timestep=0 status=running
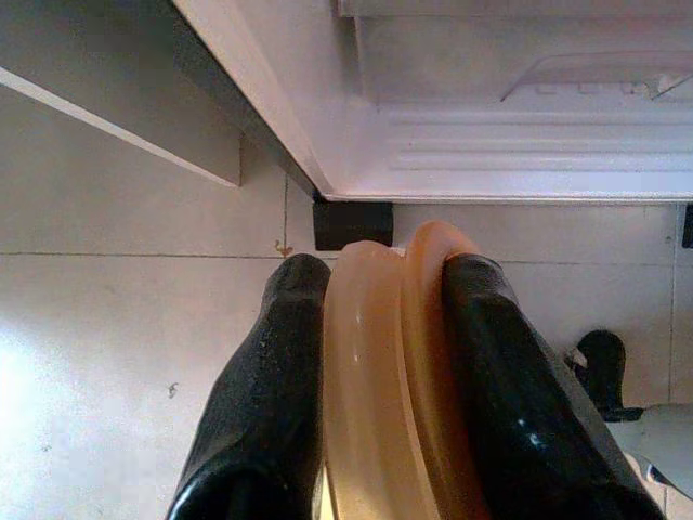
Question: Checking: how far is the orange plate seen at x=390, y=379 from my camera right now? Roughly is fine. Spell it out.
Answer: Seven centimetres

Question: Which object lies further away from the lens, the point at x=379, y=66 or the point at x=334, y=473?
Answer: The point at x=379, y=66

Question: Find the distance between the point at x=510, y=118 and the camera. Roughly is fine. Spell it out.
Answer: Fifty-four centimetres

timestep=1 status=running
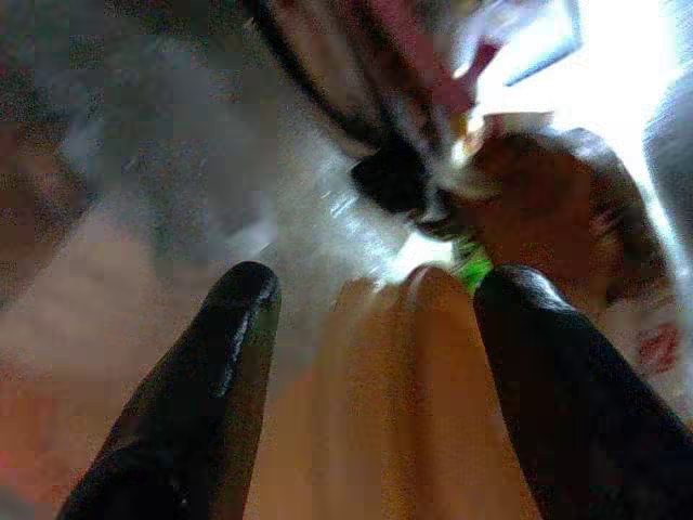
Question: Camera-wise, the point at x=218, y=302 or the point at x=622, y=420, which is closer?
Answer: The point at x=622, y=420

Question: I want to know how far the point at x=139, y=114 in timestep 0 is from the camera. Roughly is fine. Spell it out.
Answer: Thirty-six centimetres

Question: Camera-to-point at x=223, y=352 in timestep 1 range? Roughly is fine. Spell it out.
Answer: Seven centimetres

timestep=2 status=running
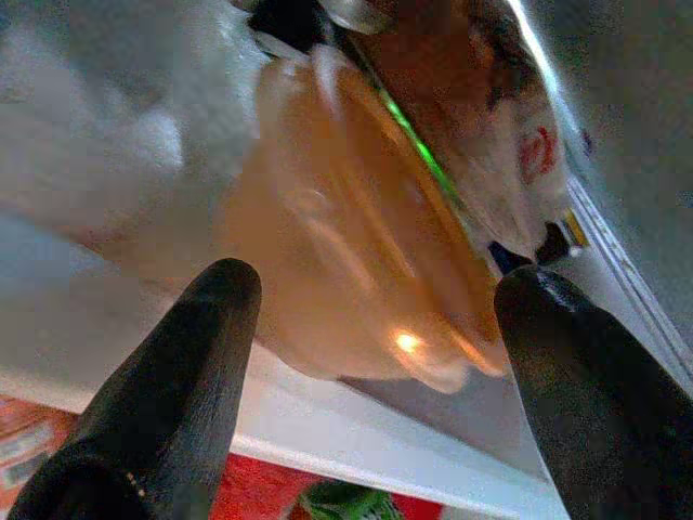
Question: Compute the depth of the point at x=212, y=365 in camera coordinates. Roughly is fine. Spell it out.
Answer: Seven centimetres

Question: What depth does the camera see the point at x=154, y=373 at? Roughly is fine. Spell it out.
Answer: Six centimetres

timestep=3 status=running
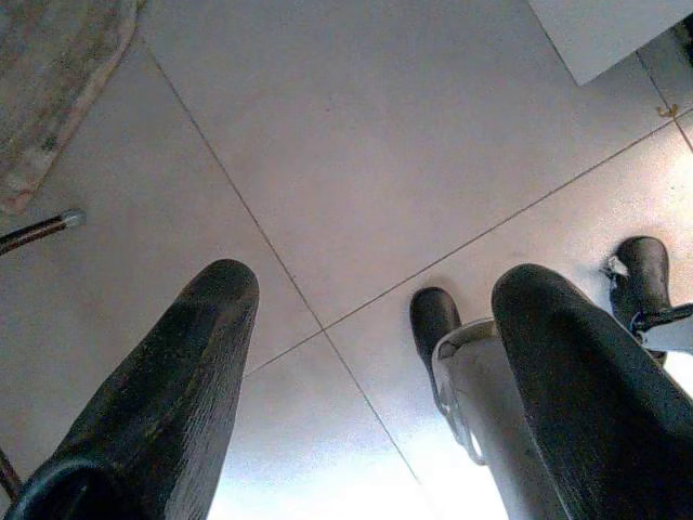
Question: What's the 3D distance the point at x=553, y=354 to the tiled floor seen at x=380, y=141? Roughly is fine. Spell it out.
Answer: Fifty-seven centimetres

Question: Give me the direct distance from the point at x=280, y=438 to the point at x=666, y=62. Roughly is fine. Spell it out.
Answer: Seventy-five centimetres

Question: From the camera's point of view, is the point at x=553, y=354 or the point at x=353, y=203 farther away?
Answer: The point at x=353, y=203

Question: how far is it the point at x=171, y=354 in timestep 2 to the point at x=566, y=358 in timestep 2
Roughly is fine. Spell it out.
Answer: Six centimetres

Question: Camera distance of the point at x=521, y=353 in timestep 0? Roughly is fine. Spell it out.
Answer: Six centimetres

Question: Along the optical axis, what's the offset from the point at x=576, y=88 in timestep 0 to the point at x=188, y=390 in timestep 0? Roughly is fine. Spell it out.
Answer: Thirteen centimetres

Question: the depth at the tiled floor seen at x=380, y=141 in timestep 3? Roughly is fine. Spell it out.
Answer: Sixty-two centimetres

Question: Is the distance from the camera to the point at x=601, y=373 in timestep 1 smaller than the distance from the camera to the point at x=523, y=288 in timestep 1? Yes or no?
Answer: Yes

